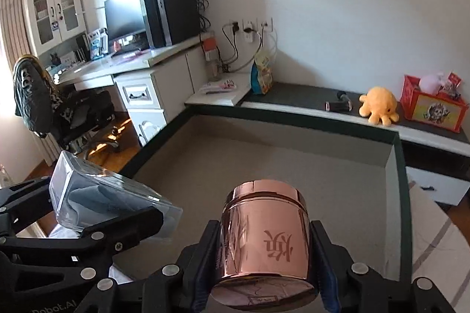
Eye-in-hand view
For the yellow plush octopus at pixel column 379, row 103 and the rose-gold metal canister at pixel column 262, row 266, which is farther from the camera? the yellow plush octopus
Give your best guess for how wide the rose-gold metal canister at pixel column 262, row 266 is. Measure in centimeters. 3.6 centimeters
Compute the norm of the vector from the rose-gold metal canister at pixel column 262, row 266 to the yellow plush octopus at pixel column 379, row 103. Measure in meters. 0.988 meters
